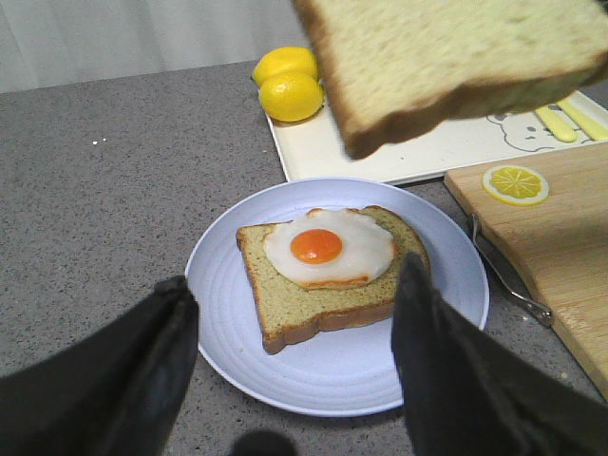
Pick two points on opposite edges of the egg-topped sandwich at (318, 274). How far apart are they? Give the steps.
Real span ≈ 13.9 cm
Endpoints: (253, 291), (425, 248)
Span in the image = √((425 - 253)² + (291 - 248)²) = 177 px
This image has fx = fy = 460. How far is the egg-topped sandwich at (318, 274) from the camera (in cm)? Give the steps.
Distance = focal length × real span / span in the image = 460 × 13.9 / 177 = 36.1 cm
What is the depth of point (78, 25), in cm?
63.5
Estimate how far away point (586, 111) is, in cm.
54.7
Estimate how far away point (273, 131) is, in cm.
53.4
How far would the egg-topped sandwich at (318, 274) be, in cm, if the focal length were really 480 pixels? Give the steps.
Distance = focal length × real span / span in the image = 480 × 13.9 / 177 = 37.7 cm
